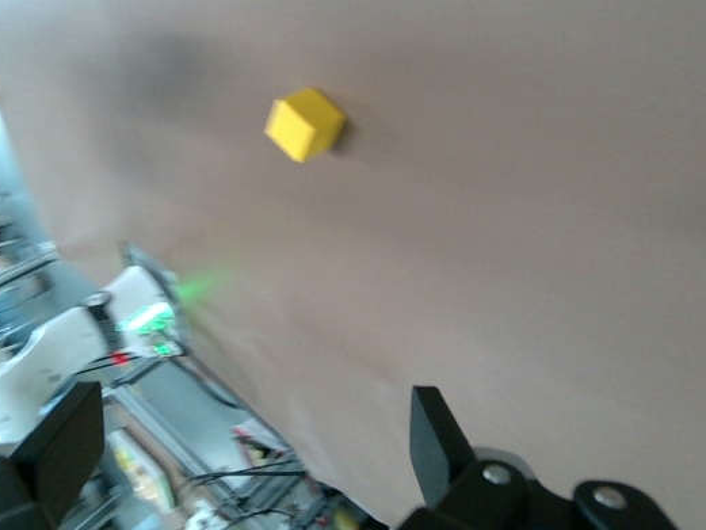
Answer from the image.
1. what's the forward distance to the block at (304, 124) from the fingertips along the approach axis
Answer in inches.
14.3 in or so.
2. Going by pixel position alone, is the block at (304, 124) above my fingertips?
Yes.
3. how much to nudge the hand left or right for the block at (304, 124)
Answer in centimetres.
Just about 2.1 cm right.
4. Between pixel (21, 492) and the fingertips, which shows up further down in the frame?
In the frame, pixel (21, 492) appears further down.
